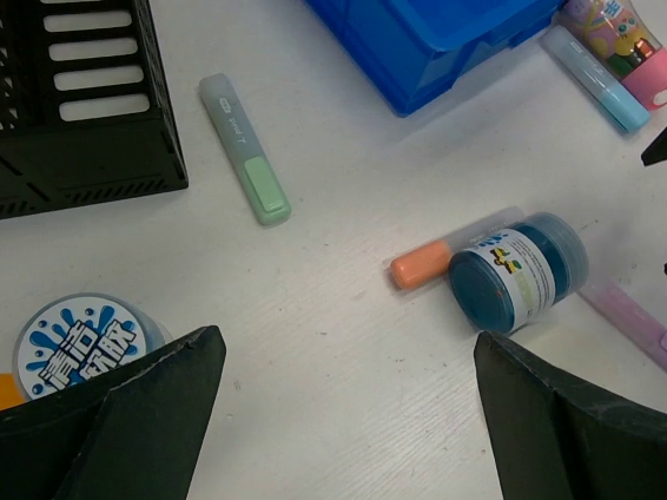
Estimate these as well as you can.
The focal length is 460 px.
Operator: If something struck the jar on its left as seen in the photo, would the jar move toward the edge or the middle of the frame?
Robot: the edge
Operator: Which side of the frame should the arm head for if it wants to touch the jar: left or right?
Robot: right
